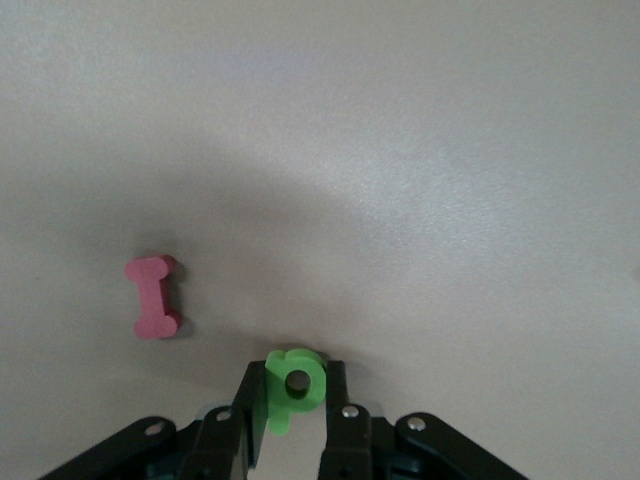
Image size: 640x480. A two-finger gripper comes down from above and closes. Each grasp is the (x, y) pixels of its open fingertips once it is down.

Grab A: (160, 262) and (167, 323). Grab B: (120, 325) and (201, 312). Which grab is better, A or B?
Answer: B

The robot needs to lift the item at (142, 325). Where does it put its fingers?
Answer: [[135, 207], [175, 377]]

